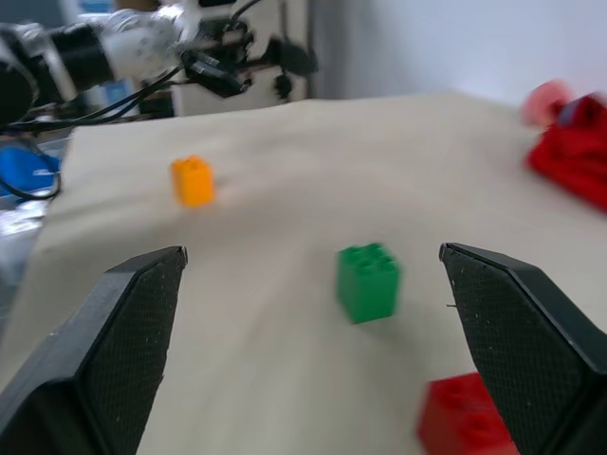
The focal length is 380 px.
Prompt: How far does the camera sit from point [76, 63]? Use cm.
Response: around 33.0 centimetres

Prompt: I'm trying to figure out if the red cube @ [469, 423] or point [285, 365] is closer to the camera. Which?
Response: the red cube @ [469, 423]

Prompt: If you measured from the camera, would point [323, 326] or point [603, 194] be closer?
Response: point [323, 326]

